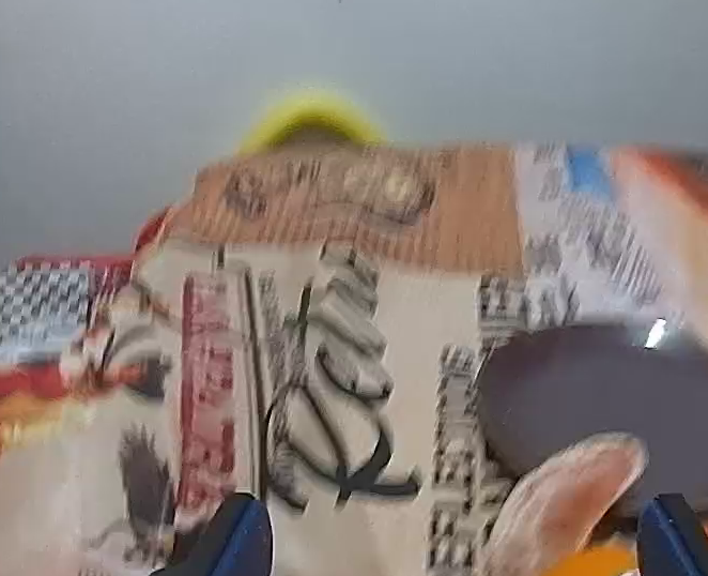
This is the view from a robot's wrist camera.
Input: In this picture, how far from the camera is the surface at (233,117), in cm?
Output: 141.2 cm
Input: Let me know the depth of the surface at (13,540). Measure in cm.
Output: 30.9 cm
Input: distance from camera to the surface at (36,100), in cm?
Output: 133.6 cm
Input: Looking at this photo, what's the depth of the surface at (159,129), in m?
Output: 1.405 m
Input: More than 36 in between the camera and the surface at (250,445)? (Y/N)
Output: N
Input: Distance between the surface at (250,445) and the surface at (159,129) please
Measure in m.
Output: 1.173 m
